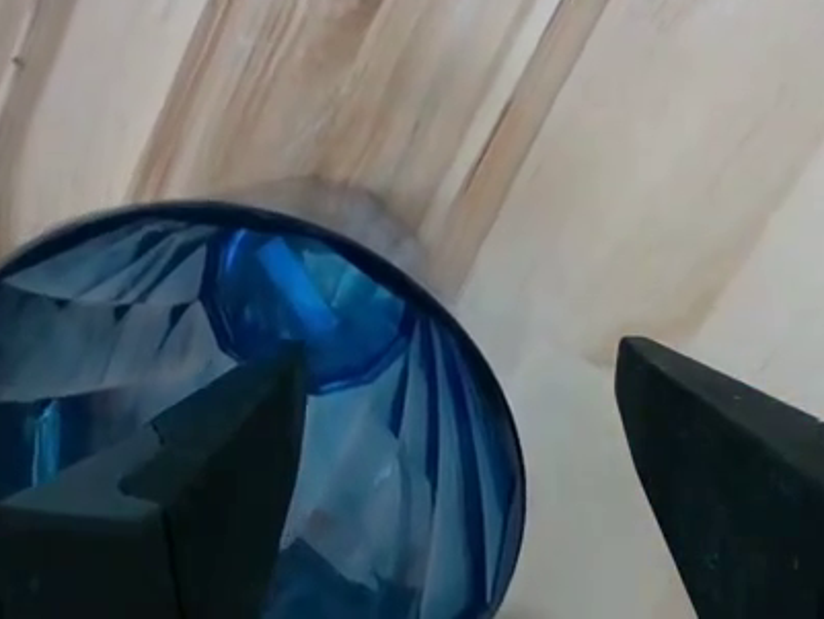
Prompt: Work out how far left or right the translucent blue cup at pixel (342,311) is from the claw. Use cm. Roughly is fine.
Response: 3 cm to the left

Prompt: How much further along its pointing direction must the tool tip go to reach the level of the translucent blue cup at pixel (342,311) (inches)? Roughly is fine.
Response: 4 in

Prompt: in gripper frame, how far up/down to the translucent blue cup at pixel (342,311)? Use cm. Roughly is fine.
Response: 3 cm down

